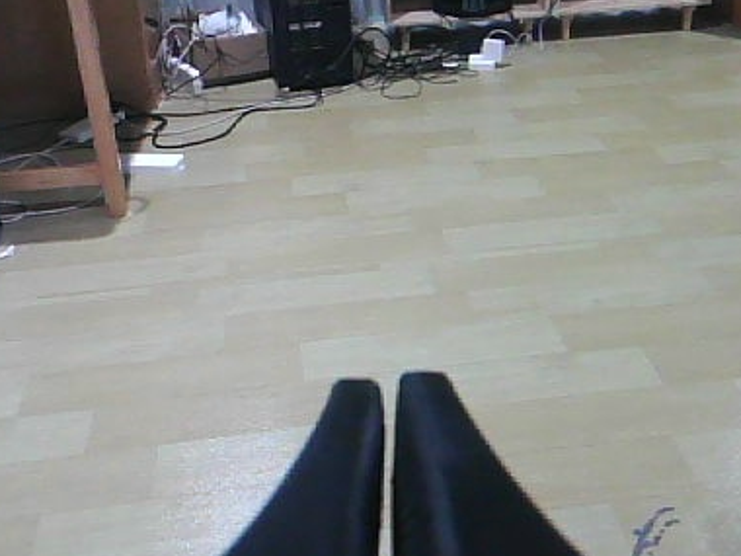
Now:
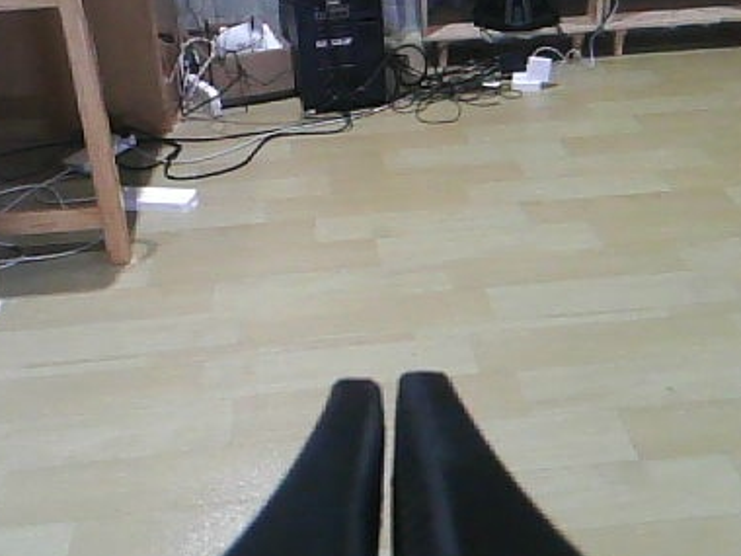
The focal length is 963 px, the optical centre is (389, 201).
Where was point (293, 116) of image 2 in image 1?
[268, 93]
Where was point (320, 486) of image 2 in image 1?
on the gripper
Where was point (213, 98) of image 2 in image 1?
[194, 78]
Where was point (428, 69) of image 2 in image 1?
[391, 52]
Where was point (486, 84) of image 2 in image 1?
[445, 65]
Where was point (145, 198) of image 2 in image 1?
[137, 162]
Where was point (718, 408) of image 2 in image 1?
[636, 314]
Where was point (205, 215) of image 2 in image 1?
[192, 176]
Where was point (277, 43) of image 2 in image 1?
[253, 28]
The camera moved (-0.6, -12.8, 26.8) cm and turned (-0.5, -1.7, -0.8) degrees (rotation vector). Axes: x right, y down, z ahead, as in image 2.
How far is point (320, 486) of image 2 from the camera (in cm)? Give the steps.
Match in image 1: it moves with the camera, so can't triangulate
Depth ≈ 9.0 cm
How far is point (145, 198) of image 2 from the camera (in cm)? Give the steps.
Match in image 1: (137, 162)
Lens distortion: small
Without the rotation = (137, 162) rotated by (0.5, 1.7, 0.8) degrees = (168, 151)
Disparity in y = 151 - 198 = -47 px
Pixels from centre = 151 - 201 = -50 px
Depth = (focal length · move down - pixels from centre · move ahead) / disparity = (963 · (-12.8) - (-50) · 26.8) / (-47) = (-12326.4 - (-1340)) / (-47) = -10986.4 / (-47) = 233.8 cm
